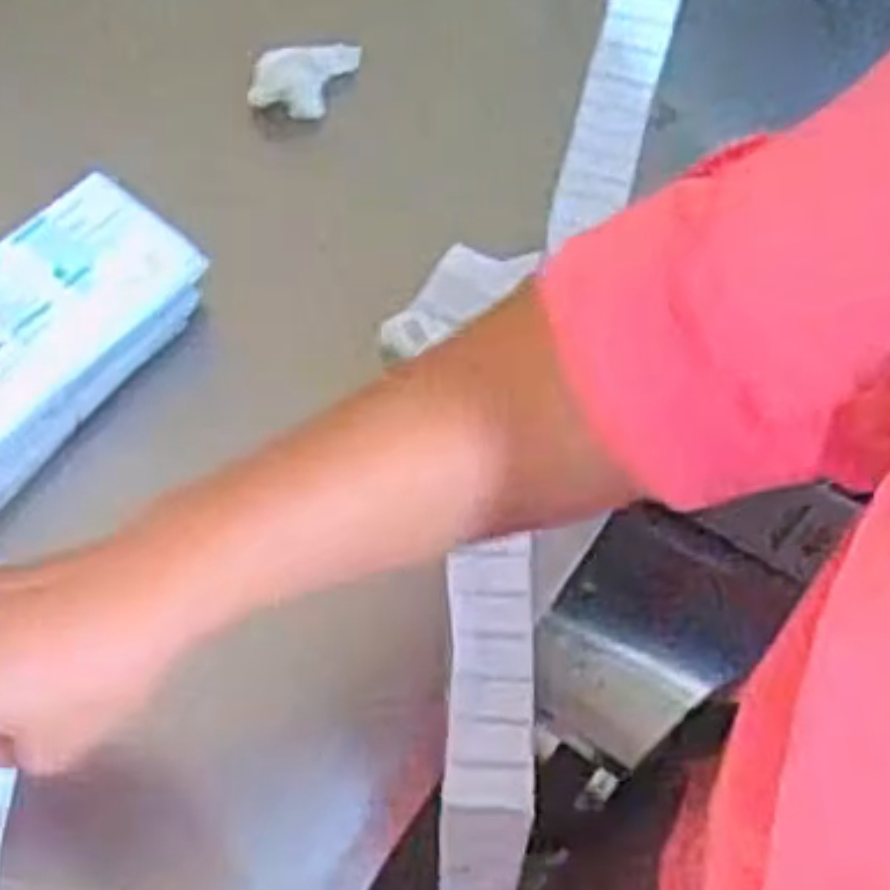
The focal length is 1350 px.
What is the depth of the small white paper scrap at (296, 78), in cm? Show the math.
Edges: (251, 70), (358, 70)
Real size: about 5.7 cm
Apparent size = 358 - 251 = 107 px
Distance from the camera = focal length * real size / apparent size = 1350 * 5.7 / 107 = 71.9 cm
